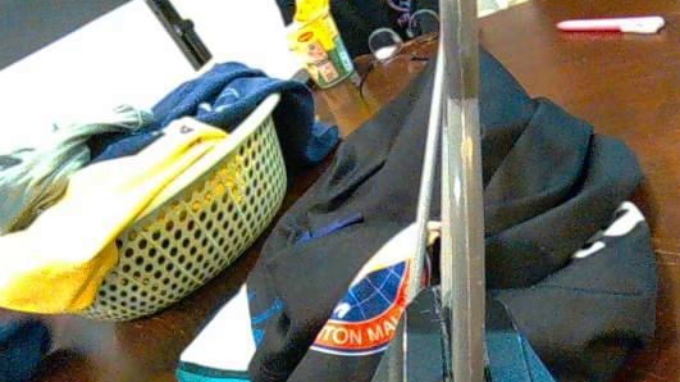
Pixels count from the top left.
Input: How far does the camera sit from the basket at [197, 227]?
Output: Somewhere near 38.4 cm.
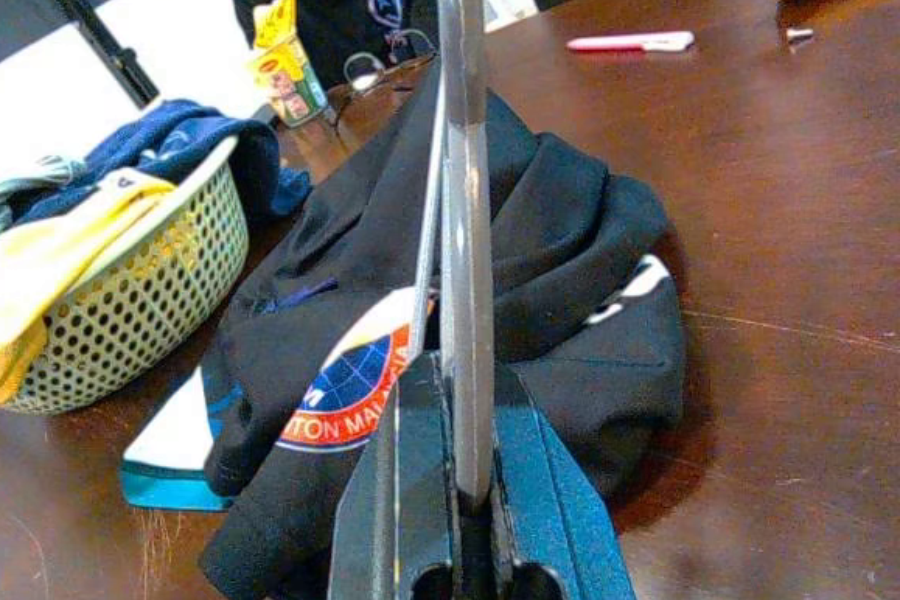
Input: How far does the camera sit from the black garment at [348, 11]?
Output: Somewhere near 105.0 cm.
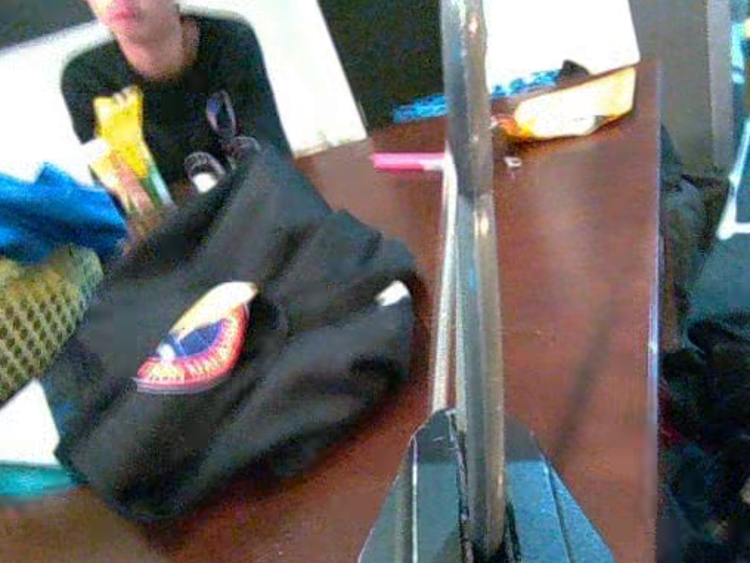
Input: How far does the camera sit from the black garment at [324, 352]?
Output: Somewhere near 27.0 cm.
